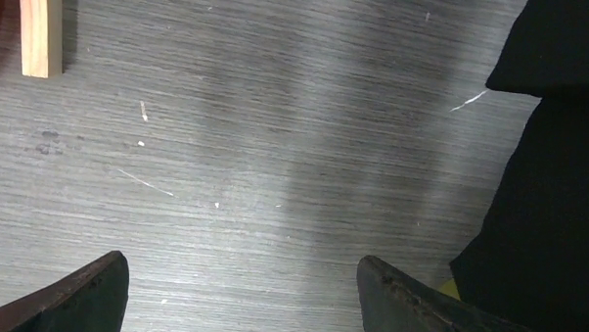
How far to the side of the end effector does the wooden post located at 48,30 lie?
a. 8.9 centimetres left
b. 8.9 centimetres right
a. 8.9 centimetres left
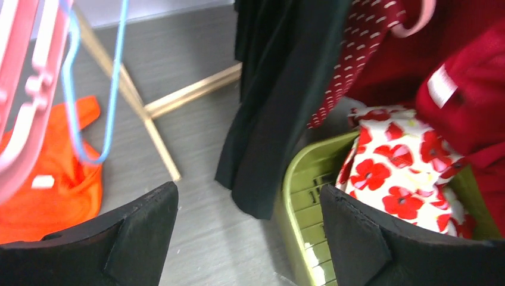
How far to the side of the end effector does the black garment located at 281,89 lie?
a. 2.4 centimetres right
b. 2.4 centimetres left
a. 2.4 centimetres right
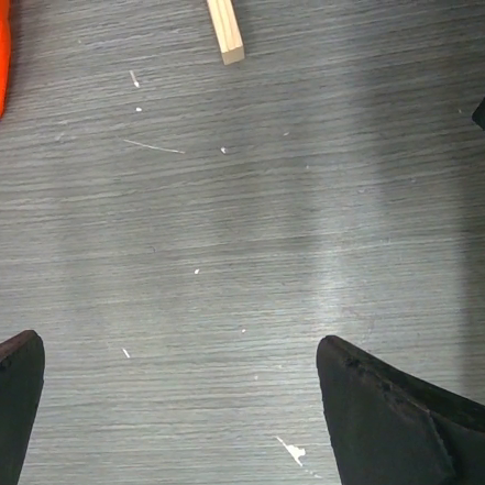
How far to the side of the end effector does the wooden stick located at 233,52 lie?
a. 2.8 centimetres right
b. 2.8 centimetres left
a. 2.8 centimetres right
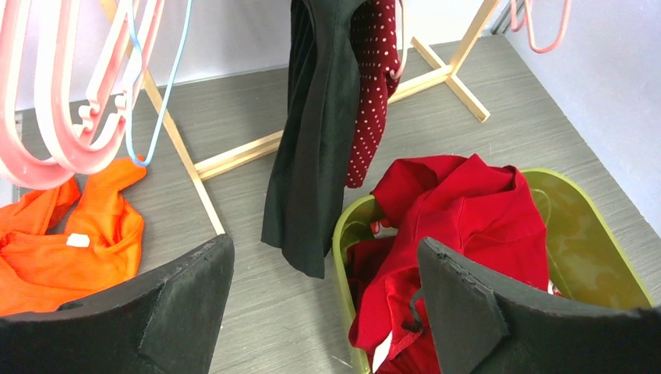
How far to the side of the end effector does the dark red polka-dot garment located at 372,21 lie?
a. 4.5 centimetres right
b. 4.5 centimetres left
a. 4.5 centimetres right
